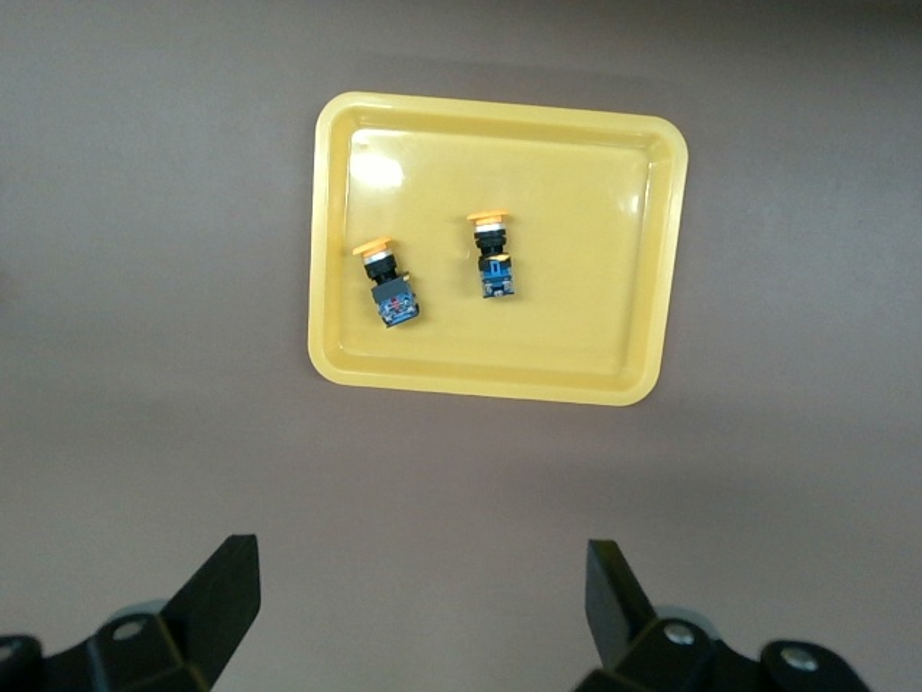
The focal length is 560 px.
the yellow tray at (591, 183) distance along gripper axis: 38.2 centimeters
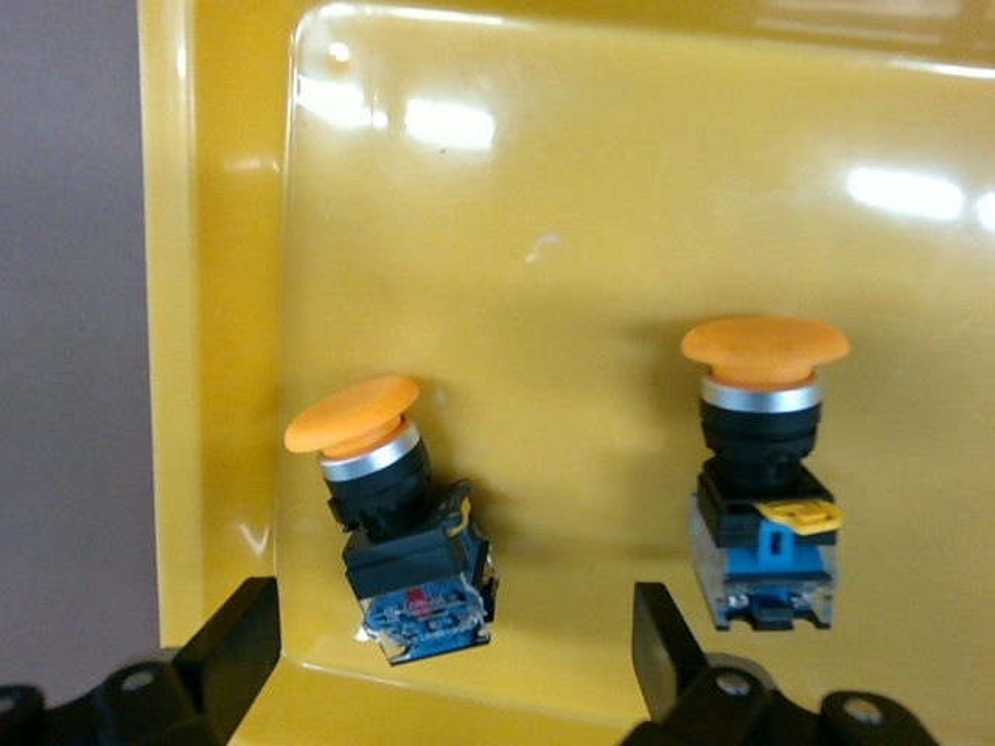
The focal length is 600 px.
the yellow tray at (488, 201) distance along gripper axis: 1.8 centimeters
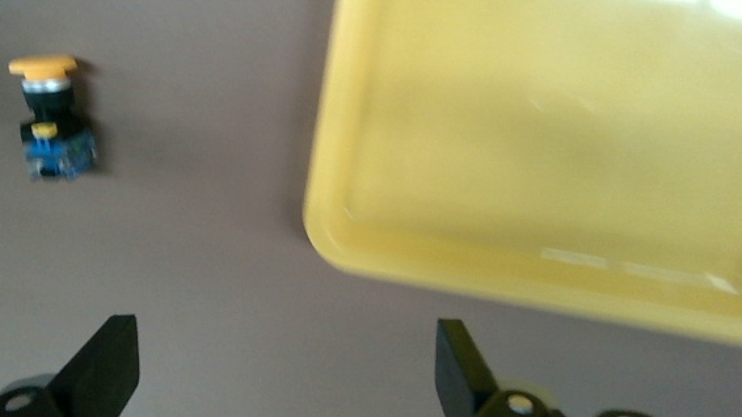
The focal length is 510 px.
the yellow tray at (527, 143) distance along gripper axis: 17.0 centimeters
